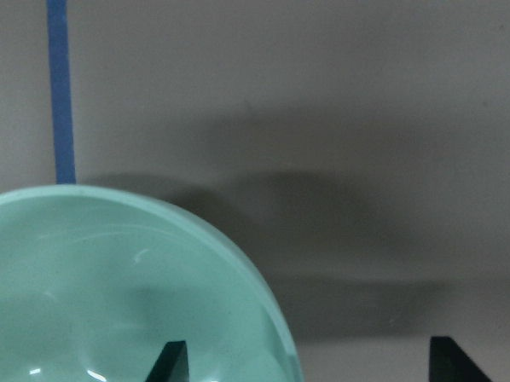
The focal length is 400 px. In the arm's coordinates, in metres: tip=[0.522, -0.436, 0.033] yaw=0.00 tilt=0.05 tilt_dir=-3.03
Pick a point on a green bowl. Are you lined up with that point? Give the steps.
Green bowl: pixel (113, 274)
Where the gripper would land: (304, 314)
Gap right in the image ≈ -0.090 m
Gap up in the image ≈ 0.024 m
Image right, in the arm's axes = (cos(yaw), sin(yaw)) = (cos(0.00), sin(0.00)) = (1.000, 0.000)
Image up, in the arm's axes = (-sin(yaw), cos(yaw)) = (0.000, 1.000)
Move = gap right · image right + gap up · image up = -0.090 · (1.000, 0.000) + 0.024 · (0.000, 1.000) = (-0.090, 0.024) m
New position = tip + move = (0.522, -0.436) + (-0.090, 0.024) = (0.432, -0.412) m
Length of the move = √((-0.090)² + 0.024²) = 0.093 m
Lined up (within 0.02 m)? 0.093 ≥ 0.02, so no
